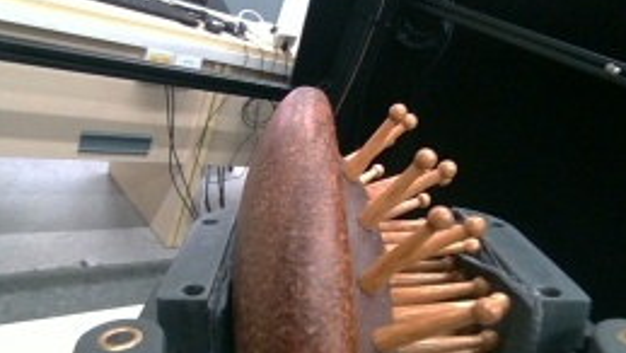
> How far from pixel (6, 199) is pixel (528, 122), in centimetres? Tell me briefly.
Around 162 centimeters.
> How much farther from the viewer is pixel (61, 230) than the wooden hairbrush at pixel (315, 330), in centimetres? Tell me briefly.
By about 161 centimeters.
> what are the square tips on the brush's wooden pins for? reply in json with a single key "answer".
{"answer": "the tips are rounded, not square"}
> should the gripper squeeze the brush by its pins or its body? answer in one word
body
> How big is the depth gap between pixel (119, 221) and pixel (523, 49), in centimetres? Answer in a sentence.
Depth difference is 57 centimeters.
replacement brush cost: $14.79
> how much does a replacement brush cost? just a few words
it costs $14.79
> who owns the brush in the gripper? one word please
unknown
